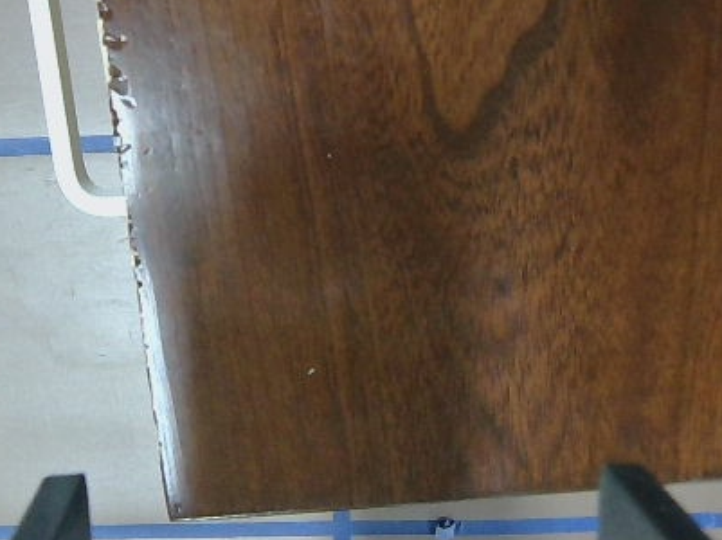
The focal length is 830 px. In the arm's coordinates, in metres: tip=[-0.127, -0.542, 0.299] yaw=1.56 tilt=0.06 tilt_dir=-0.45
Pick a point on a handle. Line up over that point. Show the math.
Handle: at (98, 202)
Going straight down, the gripper lands at: (324, 330)
Offset right in the picture ~ -0.080 m
Offset up in the picture ~ 0.029 m
Picture right, in the arm's axes = (cos(yaw), sin(yaw)) = (cos(1.56), sin(1.56)) = (0.011, 1.000)
Picture up, in the arm's axes = (-sin(yaw), cos(yaw)) = (-1.000, 0.011)
Move = offset right * picture right + offset up * picture up = -0.080 * (0.011, 1.000) + 0.029 * (-1.000, 0.011) = (-0.030, -0.080) m
Target = tip + move = (-0.127, -0.542) + (-0.030, -0.080) = (-0.157, -0.622) m
Distance to move = sqrt((-0.030)**2 + (-0.080)**2) = 0.085 m
Lined up already (within 0.02 m)? 0.085 >= 0.02, so no
